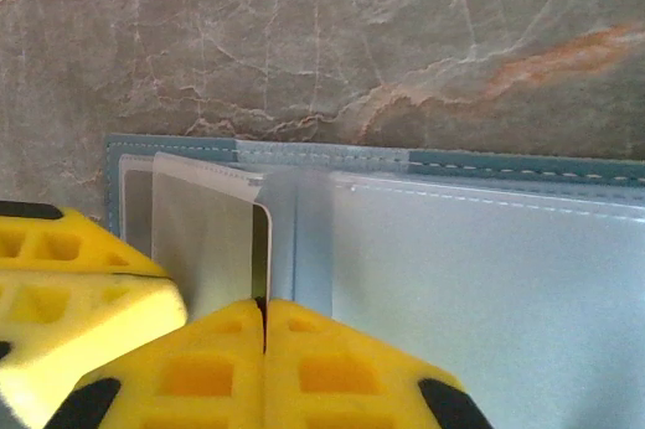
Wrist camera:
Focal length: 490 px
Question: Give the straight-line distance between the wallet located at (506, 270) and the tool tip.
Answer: Roughly 4.4 cm

